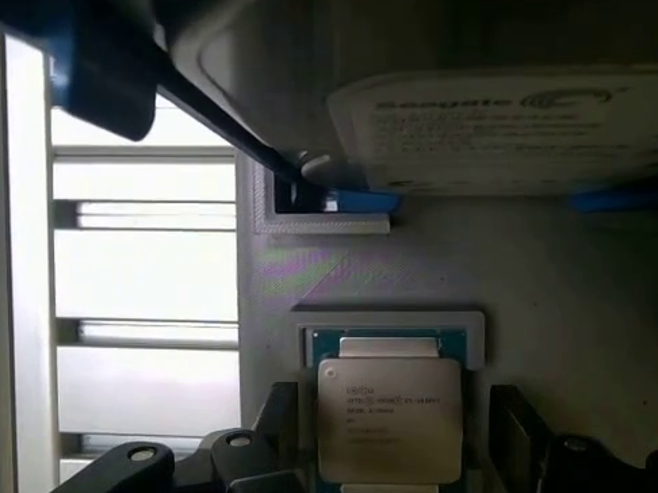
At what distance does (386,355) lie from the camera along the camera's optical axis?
0.154 metres

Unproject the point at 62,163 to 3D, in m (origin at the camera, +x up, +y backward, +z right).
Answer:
(0.028, -0.181, -0.089)

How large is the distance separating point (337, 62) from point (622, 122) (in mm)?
37

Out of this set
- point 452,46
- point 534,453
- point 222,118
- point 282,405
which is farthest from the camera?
point 282,405

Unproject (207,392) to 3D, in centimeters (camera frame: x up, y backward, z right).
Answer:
(-4.9, -17.9, -4.0)

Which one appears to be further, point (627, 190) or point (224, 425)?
point (224, 425)

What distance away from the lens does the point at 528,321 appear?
0.528 ft

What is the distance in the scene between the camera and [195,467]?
0.331ft

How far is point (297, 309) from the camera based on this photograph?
0.547 feet

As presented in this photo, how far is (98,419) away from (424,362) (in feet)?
0.374

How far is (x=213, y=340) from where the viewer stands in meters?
0.179

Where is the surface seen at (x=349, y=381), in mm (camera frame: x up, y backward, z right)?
(-39, -154, 6)

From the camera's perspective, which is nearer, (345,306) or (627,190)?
(627,190)

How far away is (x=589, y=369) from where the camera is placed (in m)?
0.160

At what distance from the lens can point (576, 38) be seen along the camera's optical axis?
0.120ft

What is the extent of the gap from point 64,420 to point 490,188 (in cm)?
16.0

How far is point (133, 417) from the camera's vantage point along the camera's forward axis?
183 millimetres

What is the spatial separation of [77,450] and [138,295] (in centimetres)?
6.1

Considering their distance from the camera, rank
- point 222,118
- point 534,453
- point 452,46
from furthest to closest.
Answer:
point 534,453 → point 222,118 → point 452,46

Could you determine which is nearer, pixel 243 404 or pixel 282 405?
pixel 282 405

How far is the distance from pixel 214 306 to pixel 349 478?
0.225 ft

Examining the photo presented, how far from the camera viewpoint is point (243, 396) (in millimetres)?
172

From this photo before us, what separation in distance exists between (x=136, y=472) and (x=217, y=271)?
9.2 centimetres
